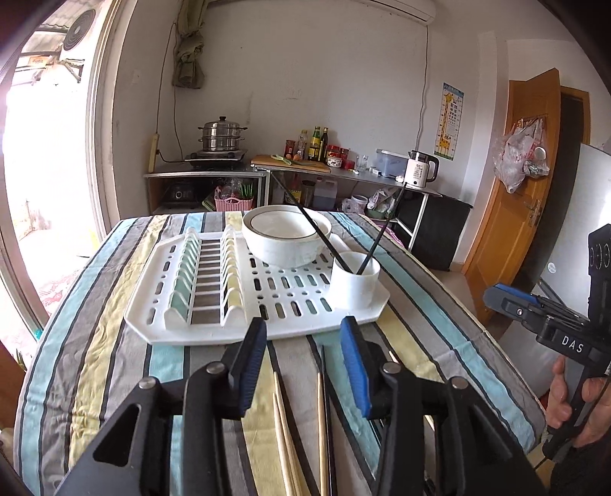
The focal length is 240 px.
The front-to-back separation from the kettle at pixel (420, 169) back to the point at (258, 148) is 0.289m.
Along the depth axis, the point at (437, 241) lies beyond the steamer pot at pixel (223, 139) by 0.614m.
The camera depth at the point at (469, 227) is 1.724m.
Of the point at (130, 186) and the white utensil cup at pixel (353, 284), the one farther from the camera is the point at (130, 186).
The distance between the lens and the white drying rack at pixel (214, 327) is 0.269m.
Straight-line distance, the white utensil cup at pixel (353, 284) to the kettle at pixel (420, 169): 1.272m.
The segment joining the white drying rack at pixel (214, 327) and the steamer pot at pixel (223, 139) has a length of 1.265m.
